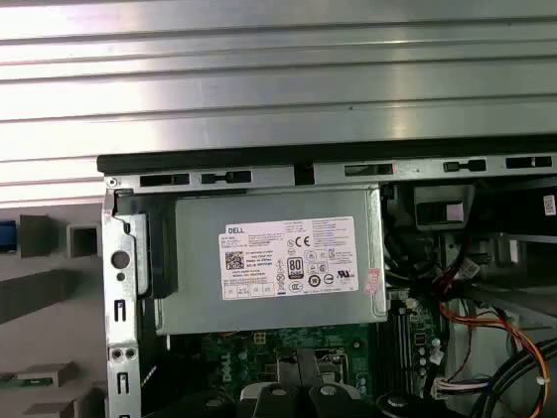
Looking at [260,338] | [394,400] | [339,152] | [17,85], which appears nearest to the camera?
[394,400]

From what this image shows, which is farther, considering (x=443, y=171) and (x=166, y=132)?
(x=166, y=132)

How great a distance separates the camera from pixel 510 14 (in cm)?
39.7

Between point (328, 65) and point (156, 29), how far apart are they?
173 millimetres

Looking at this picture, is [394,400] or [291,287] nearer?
[394,400]

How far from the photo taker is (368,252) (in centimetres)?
22.4

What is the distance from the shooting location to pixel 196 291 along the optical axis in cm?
21.9

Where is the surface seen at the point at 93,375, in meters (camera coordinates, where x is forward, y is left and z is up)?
(0.363, 0.174, -0.157)

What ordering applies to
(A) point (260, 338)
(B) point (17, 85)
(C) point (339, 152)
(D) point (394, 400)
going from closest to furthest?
(D) point (394, 400), (C) point (339, 152), (A) point (260, 338), (B) point (17, 85)

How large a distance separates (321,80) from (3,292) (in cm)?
32.4

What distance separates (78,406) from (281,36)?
38.4 cm

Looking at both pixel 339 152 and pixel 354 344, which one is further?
pixel 354 344

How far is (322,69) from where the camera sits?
38.9 cm

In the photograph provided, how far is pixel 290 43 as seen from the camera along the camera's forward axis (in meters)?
0.39

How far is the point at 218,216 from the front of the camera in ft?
0.72

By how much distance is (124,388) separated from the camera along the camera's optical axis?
0.662 ft

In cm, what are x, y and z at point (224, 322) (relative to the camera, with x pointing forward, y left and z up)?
(22.0, 3.0, -6.4)

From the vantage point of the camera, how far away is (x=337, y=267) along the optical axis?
22.3 cm

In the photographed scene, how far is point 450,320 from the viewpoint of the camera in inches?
14.08

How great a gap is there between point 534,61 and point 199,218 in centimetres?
38.4

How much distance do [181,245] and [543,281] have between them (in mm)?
322

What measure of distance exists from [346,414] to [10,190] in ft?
1.30

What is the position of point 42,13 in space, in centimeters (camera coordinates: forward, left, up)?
(38.0, 23.3, 19.3)
